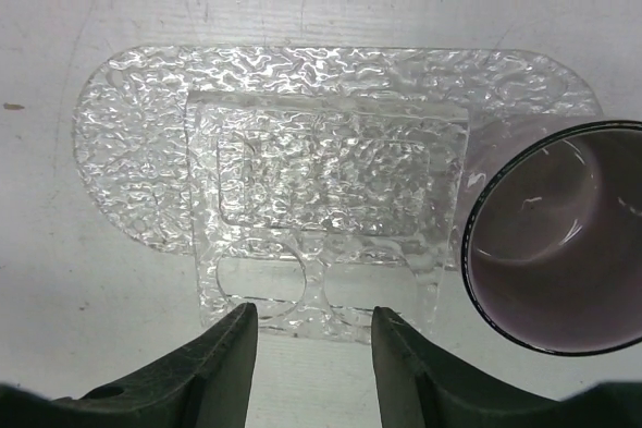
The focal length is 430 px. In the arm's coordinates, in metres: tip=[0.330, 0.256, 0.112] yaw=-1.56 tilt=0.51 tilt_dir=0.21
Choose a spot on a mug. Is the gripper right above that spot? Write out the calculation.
Mug: at (568, 233)
Spot straight below the gripper: (320, 283)
Offset right in the picture ≈ 0.125 m
Offset up in the picture ≈ 0.004 m
Picture right, in the arm's axes = (cos(yaw), sin(yaw)) = (cos(-1.56), sin(-1.56)) = (0.011, -1.000)
Picture up, in the arm's axes = (-sin(yaw), cos(yaw)) = (1.000, 0.011)
Move = offset right × picture right + offset up × picture up = 0.125 × (0.011, -1.000) + 0.004 × (1.000, 0.011) = (0.005, -0.125) m
New position = tip + move = (0.330, 0.256) + (0.005, -0.125) = (0.335, 0.131) m
Distance to move = √(0.005² + (-0.125)²) = 0.125 m
Lined up (within 0.02 m)? 0.125 ≥ 0.02, so no
